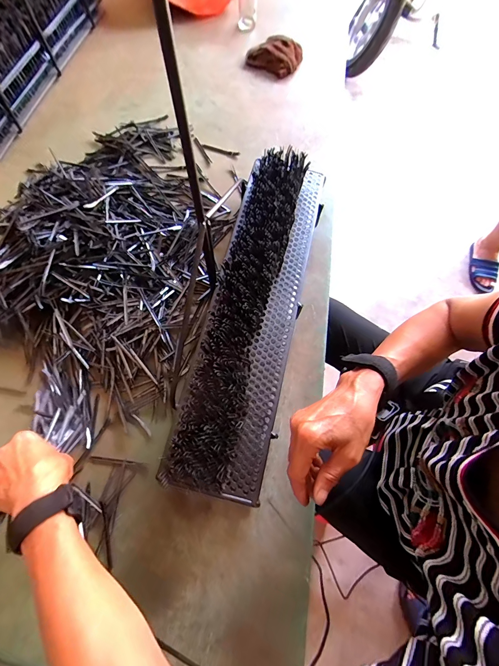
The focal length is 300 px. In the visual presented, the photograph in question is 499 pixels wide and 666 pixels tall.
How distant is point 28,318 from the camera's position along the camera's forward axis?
53.6 cm

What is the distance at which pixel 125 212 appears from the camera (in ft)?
1.96

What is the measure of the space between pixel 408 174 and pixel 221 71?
72.1cm

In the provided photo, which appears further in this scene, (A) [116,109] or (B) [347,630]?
(B) [347,630]

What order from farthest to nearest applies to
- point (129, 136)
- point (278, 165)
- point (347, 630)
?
point (347, 630)
point (129, 136)
point (278, 165)

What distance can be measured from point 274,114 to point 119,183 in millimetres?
406

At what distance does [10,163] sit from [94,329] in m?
0.47

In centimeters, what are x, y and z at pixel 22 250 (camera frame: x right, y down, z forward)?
(-36.4, -13.1, 48.2)

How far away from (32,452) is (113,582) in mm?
161

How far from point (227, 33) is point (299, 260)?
754 millimetres

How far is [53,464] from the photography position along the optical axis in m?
0.33

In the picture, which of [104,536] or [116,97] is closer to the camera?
[104,536]

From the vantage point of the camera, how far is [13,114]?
2.174 ft

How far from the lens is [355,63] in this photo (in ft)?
4.49

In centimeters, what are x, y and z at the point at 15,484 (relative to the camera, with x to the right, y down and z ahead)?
(-24.3, 15.8, 31.3)

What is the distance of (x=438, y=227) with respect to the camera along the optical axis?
51.84 inches

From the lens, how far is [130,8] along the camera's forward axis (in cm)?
90.5

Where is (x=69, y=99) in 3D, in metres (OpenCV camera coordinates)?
(-0.450, -0.585, 0.754)

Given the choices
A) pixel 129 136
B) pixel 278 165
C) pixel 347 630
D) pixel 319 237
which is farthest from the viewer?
pixel 347 630

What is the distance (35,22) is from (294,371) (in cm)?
93.6

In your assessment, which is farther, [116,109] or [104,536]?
[116,109]

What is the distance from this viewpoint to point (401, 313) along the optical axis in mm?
1188

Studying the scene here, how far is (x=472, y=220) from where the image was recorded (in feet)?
4.11
